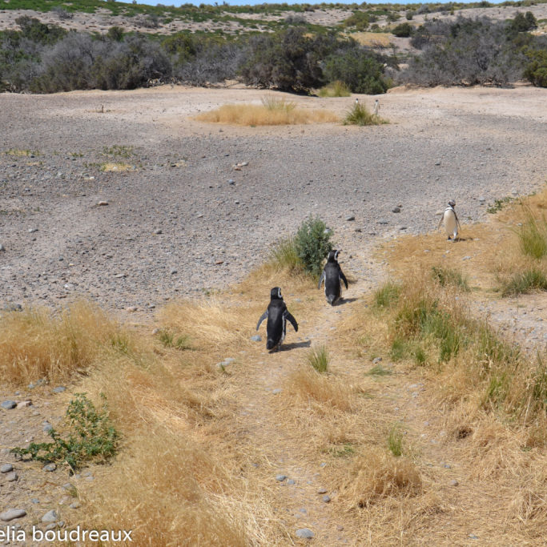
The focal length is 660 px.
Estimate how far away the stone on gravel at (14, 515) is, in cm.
364.8
